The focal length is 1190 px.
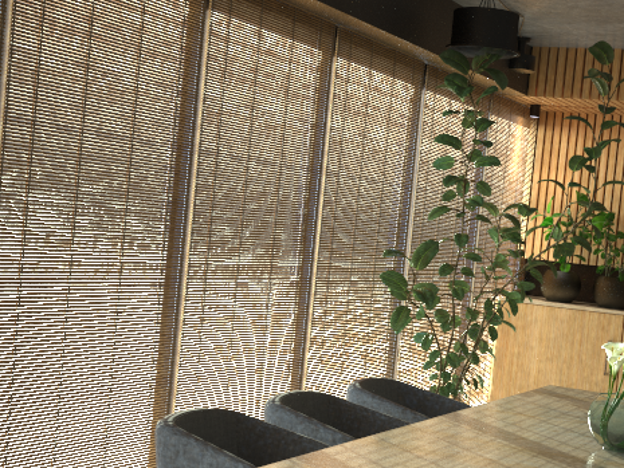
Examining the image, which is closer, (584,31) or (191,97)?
(191,97)

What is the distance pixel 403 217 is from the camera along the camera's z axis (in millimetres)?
8989

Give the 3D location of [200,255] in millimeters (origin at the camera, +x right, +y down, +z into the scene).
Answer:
(-600, 118, 6494)

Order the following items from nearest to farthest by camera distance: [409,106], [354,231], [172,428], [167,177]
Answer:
[172,428], [167,177], [354,231], [409,106]

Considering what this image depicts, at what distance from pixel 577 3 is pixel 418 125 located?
4.83 ft

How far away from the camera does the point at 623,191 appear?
11020 millimetres

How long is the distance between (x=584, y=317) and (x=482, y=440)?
5.64 meters

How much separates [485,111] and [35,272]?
5.64 metres

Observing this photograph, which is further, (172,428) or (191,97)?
(191,97)

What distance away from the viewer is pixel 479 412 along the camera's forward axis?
235 inches

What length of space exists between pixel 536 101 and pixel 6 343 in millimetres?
6553

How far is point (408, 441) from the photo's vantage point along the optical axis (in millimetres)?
4973

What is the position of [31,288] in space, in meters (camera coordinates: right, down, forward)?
(-1.23, 0.25, 5.33)

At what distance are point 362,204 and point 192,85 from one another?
2.23m

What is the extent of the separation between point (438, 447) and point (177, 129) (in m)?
2.28

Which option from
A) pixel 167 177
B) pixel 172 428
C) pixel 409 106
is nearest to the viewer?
pixel 172 428

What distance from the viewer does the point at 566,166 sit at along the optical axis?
37.0ft

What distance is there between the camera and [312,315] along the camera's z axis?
7693 mm

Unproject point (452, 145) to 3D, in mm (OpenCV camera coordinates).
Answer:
(996, -623, 8379)

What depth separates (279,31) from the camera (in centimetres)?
724

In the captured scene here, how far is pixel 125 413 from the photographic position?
6.03 metres

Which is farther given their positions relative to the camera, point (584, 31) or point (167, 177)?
point (584, 31)

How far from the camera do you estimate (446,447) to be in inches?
194
